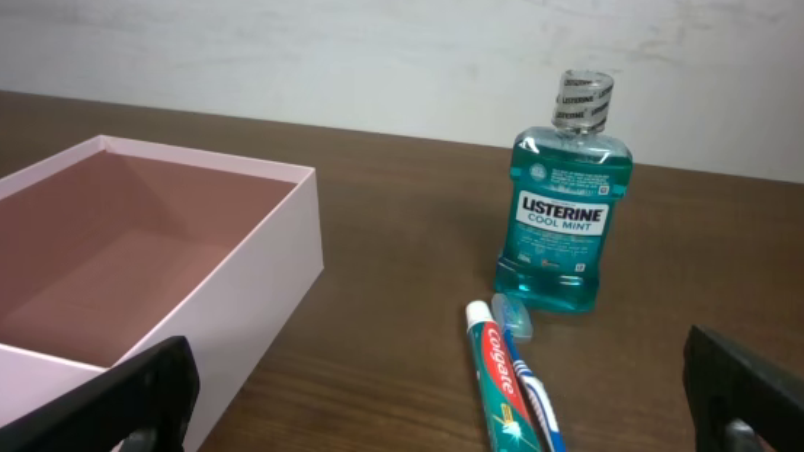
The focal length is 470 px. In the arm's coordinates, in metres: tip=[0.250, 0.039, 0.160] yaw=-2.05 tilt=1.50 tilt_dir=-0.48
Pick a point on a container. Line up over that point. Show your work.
Container: at (288, 243)
Going straight down, the gripper lands: below the image
Offset right in the image ~ -0.086 m
Offset up in the image ~ 0.193 m
Image right, in the arm's axes = (cos(yaw), sin(yaw)) = (cos(-2.05), sin(-2.05)) = (-0.461, -0.887)
Image up, in the arm's axes = (-sin(yaw), cos(yaw)) = (0.887, -0.461)
Move = offset right * image right + offset up * image up = -0.086 * (-0.461, -0.887) + 0.193 * (0.887, -0.461) = (0.211, -0.013) m
New position = tip + move = (0.250, 0.039) + (0.211, -0.013) = (0.461, 0.026) m
Distance to move = sqrt(0.211**2 + (-0.013)**2) = 0.211 m
Lined up already (within 0.02 m)? 0.211 >= 0.02, so no
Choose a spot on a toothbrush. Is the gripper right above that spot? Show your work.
Toothbrush: at (532, 380)
Going straight down, the gripper lands: below the image
Offset right in the image ~ 0.073 m
Offset up in the image ~ 0.127 m
Image right, in the arm's axes = (cos(yaw), sin(yaw)) = (cos(-2.05), sin(-2.05)) = (-0.461, -0.887)
Image up, in the arm's axes = (-sin(yaw), cos(yaw)) = (0.887, -0.461)
Move = offset right * image right + offset up * image up = 0.073 * (-0.461, -0.887) + 0.127 * (0.887, -0.461) = (0.079, -0.123) m
New position = tip + move = (0.250, 0.039) + (0.079, -0.123) = (0.329, -0.084) m
Distance to move = sqrt(0.079**2 + (-0.123)**2) = 0.146 m
Lined up (within 0.02 m)? 0.146 >= 0.02, so no
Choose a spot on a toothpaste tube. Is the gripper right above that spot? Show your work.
Toothpaste tube: at (503, 387)
Going straight down, the gripper lands: below the image
Offset right in the image ~ 0.054 m
Offset up in the image ~ 0.118 m
Image right, in the arm's axes = (cos(yaw), sin(yaw)) = (cos(-2.05), sin(-2.05)) = (-0.461, -0.887)
Image up, in the arm's axes = (-sin(yaw), cos(yaw)) = (0.887, -0.461)
Move = offset right * image right + offset up * image up = 0.054 * (-0.461, -0.887) + 0.118 * (0.887, -0.461) = (0.080, -0.102) m
New position = tip + move = (0.250, 0.039) + (0.080, -0.102) = (0.330, -0.063) m
Distance to move = sqrt(0.080**2 + (-0.102)**2) = 0.130 m
Lined up (within 0.02 m)? 0.130 >= 0.02, so no
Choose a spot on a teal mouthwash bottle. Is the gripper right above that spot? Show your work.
Teal mouthwash bottle: at (560, 205)
Going straight down, the gripper lands: below the image
Offset right in the image ~ 0.094 m
Offset up in the image ~ 0.203 m
Image right, in the arm's axes = (cos(yaw), sin(yaw)) = (cos(-2.05), sin(-2.05)) = (-0.461, -0.887)
Image up, in the arm's axes = (-sin(yaw), cos(yaw)) = (0.887, -0.461)
Move = offset right * image right + offset up * image up = 0.094 * (-0.461, -0.887) + 0.203 * (0.887, -0.461) = (0.137, -0.177) m
New position = tip + move = (0.250, 0.039) + (0.137, -0.177) = (0.387, -0.138) m
Distance to move = sqrt(0.137**2 + (-0.177)**2) = 0.224 m
Lined up (within 0.02 m)? 0.224 >= 0.02, so no
